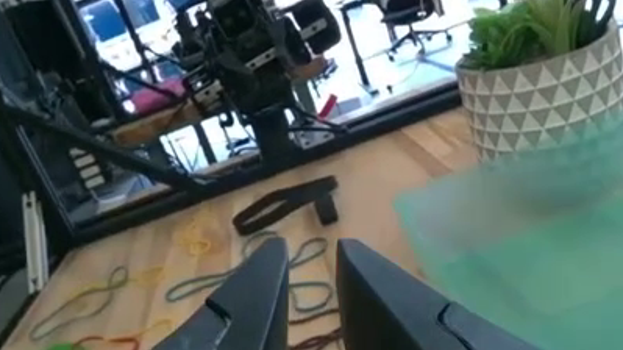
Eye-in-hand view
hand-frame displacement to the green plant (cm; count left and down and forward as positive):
(-20.8, -3.3, 31.7)
